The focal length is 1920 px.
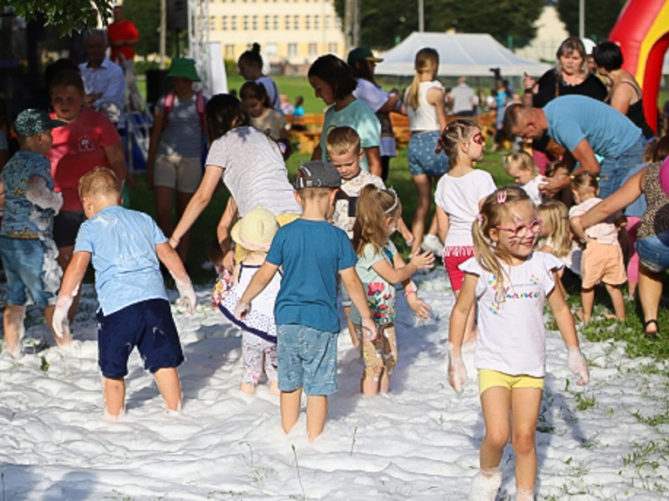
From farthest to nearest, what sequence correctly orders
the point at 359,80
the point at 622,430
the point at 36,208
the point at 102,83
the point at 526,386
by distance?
1. the point at 102,83
2. the point at 359,80
3. the point at 36,208
4. the point at 622,430
5. the point at 526,386

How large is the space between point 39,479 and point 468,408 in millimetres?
3093

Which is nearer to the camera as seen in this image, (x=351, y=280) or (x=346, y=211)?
(x=351, y=280)

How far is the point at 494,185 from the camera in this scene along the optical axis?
41.0 ft

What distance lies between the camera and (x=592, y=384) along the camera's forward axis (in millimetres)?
12508

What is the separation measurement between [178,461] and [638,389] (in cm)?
365

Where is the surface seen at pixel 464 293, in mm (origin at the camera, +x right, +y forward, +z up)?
(593, 8755, -195)

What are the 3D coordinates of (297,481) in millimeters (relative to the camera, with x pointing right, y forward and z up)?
(-177, 9262, -1116)

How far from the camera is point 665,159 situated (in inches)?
468

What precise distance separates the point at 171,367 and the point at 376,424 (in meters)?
1.21

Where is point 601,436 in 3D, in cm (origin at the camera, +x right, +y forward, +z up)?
(147, 1056, -103)

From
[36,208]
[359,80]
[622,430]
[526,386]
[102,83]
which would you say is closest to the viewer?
[526,386]

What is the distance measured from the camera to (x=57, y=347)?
46.3ft

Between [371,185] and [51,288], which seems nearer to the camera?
[371,185]

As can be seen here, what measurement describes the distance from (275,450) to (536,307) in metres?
2.05

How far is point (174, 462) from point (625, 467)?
2283 millimetres

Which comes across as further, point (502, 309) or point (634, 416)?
point (634, 416)

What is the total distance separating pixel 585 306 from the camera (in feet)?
49.6

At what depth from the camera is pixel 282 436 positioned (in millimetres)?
10243

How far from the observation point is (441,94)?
1907 cm

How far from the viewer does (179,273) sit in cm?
1082

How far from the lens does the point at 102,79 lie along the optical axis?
21.8 m

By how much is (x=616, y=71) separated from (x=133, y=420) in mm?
6792
